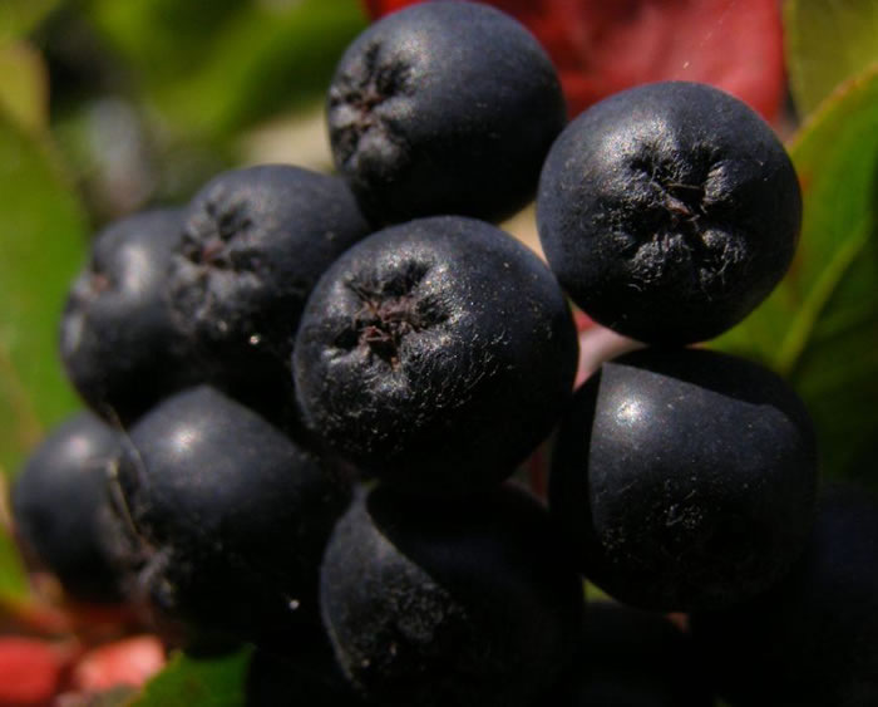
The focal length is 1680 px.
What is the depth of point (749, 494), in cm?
5.9
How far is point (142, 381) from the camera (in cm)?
7.1
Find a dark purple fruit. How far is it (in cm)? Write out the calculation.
Location: (437, 354)
Edges: (299, 399), (567, 309)
Apparent size = √((567 - 299)² + (399 - 309)²) = 283 px
True size ≈ 1.0 cm
Depth = focal length × true size / apparent size = 1680 × 1.0 / 283 = 5.9 cm
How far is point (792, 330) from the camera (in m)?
0.072
